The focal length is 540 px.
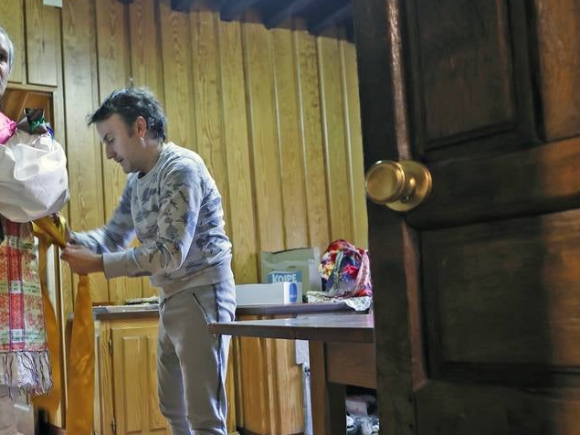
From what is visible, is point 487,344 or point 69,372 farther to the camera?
point 69,372

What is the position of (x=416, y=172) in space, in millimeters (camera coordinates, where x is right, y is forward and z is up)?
(161, 811, 56)

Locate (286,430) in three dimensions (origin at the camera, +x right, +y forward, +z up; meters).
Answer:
(-0.03, 3.29, -1.31)

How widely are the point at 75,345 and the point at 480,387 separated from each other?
4.03 feet

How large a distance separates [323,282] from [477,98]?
305cm

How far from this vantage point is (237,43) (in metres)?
4.38

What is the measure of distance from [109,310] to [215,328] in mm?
1585

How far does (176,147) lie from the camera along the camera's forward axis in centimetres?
198

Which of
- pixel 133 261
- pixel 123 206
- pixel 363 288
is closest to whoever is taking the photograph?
pixel 133 261

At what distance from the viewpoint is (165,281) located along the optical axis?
1889 mm

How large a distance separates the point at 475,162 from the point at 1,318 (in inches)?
45.5

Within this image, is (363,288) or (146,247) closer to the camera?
(146,247)

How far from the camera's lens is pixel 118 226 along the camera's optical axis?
7.05 ft

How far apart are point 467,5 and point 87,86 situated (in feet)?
10.7

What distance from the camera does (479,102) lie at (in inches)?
31.7

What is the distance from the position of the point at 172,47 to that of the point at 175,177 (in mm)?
2515

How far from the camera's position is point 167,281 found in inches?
74.3

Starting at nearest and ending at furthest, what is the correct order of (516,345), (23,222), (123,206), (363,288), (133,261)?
(516,345)
(23,222)
(133,261)
(123,206)
(363,288)

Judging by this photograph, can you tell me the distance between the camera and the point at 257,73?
4.41m

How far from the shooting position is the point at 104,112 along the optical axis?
6.37 feet

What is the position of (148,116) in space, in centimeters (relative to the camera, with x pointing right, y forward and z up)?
(-52, 196, 36)

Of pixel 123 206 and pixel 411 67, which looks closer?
pixel 411 67

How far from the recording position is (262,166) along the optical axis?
4254mm
